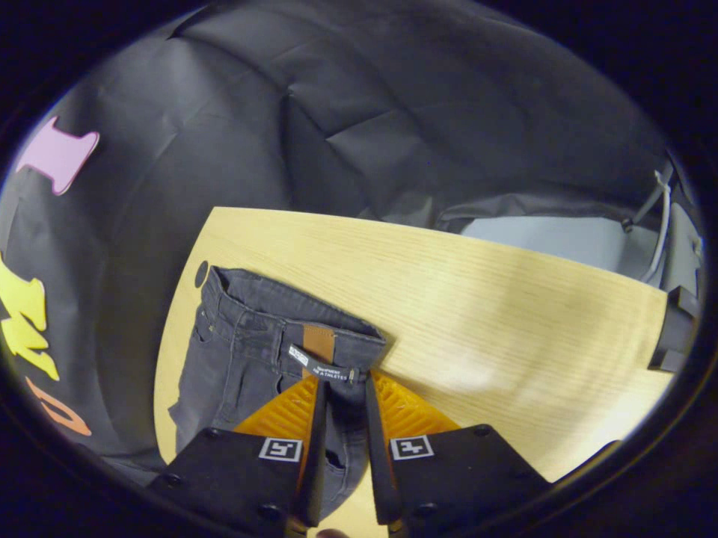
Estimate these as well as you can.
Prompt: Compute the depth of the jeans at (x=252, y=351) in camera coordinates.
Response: 18.6 cm

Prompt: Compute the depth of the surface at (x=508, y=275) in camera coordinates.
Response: 11.8 cm

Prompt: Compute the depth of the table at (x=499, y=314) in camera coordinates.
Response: 11.2 cm

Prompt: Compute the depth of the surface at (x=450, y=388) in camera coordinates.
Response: 10.9 cm

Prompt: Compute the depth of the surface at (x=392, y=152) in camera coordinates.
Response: 70.3 cm

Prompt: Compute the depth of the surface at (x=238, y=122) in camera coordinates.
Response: 44.5 cm

